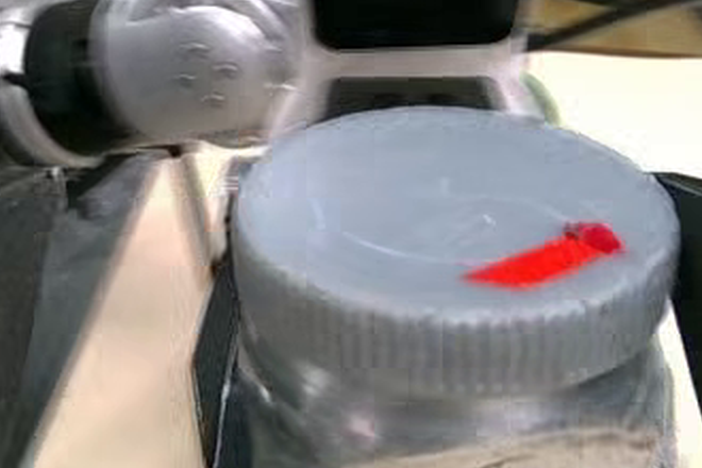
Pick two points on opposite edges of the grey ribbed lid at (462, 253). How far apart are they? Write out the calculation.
Actual size ≈ 4.3 cm
Endpoints: (235, 253), (675, 253)
Size in the image = 675 - 235 = 440 px
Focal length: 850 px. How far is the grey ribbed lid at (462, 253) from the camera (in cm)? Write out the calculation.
Depth = focal length · actual size / size in the image = 850 · 4.3 / 440 = 8.3 cm
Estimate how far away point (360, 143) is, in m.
0.106
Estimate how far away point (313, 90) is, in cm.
17.4
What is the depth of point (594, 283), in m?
0.078
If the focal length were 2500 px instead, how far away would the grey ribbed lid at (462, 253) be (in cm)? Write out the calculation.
Depth = focal length · actual size / size in the image = 2500 · 4.3 / 440 = 24.4 cm
